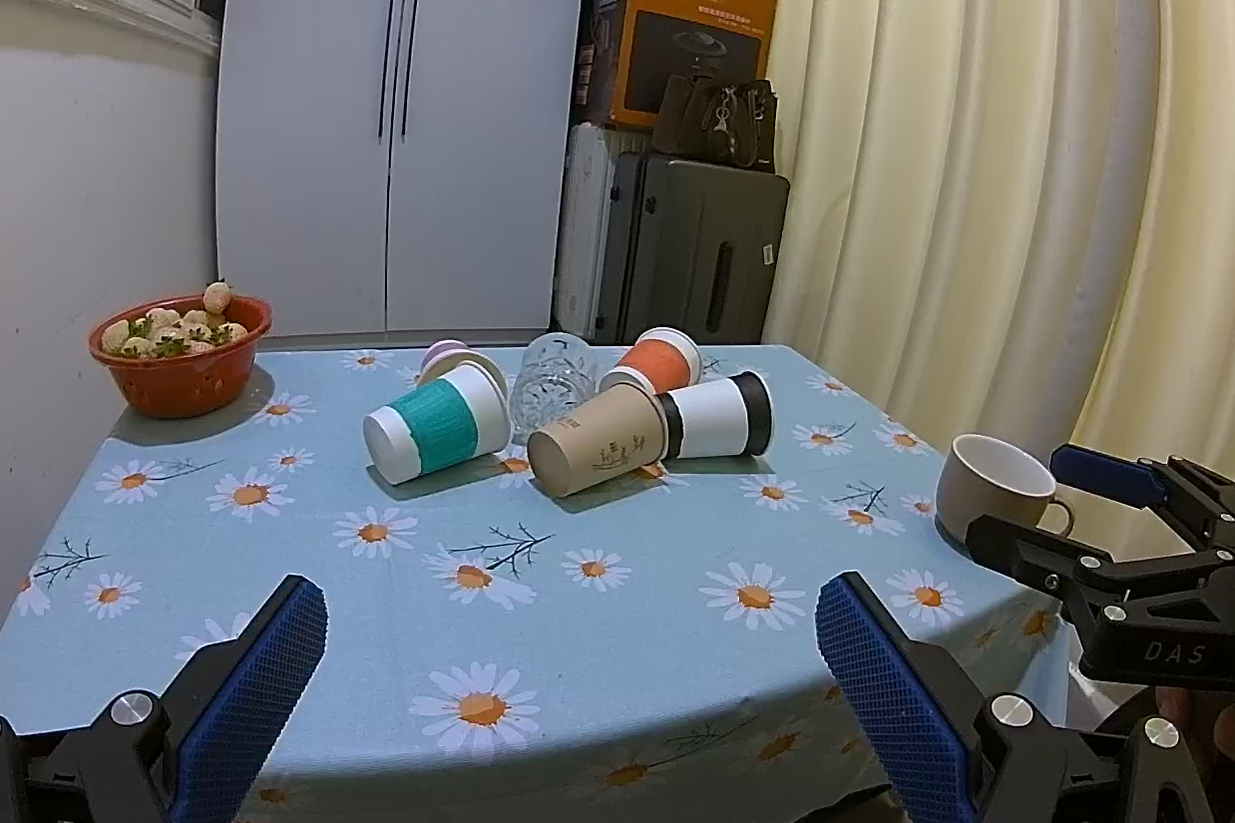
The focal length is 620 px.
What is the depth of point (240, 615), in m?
0.295
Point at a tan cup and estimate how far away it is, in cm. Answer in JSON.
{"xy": [614, 433], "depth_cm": 43.8}
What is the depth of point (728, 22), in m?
1.348
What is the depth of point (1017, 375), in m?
0.859
